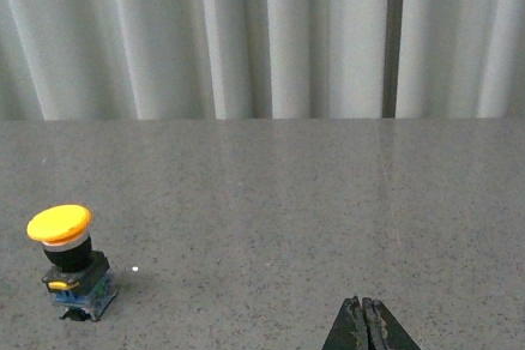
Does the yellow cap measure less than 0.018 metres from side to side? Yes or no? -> No
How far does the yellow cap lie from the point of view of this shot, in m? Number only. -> 0.295
